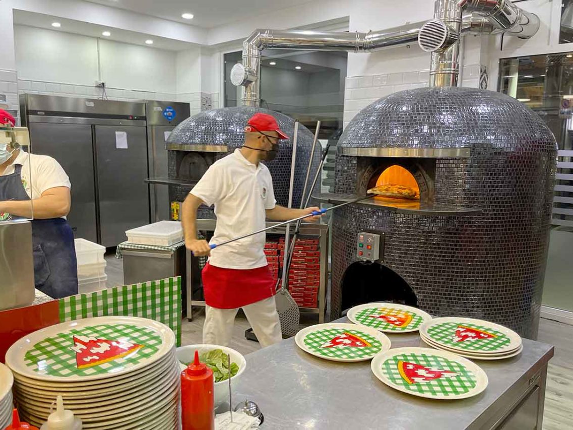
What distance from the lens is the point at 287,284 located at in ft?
11.9

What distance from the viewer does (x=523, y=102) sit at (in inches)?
155

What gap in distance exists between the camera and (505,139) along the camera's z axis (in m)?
2.70

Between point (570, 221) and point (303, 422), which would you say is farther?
point (570, 221)

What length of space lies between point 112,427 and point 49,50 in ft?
19.1

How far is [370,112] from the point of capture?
3099mm

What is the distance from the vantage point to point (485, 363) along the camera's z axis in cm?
146

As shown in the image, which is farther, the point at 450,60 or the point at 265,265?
the point at 450,60

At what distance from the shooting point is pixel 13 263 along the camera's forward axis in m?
1.01

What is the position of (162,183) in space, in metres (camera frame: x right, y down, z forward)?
(-1.08, -0.27, 4.06)

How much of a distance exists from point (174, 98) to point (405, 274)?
5007 millimetres

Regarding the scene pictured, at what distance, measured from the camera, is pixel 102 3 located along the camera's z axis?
16.9 ft

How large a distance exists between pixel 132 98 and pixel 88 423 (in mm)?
6057

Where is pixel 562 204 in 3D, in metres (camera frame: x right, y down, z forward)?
(2.21, -0.09, 3.82)

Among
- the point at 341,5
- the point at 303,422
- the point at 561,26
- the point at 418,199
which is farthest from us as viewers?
the point at 341,5

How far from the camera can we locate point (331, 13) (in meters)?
4.89

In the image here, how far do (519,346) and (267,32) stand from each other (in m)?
3.56

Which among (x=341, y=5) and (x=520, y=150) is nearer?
(x=520, y=150)

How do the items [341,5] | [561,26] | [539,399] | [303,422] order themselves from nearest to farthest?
[303,422]
[539,399]
[561,26]
[341,5]

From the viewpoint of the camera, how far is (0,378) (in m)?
0.81

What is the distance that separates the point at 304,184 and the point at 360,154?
124cm

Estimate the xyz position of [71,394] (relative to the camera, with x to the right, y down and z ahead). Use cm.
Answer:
(-36, 30, 79)

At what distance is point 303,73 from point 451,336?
457 cm
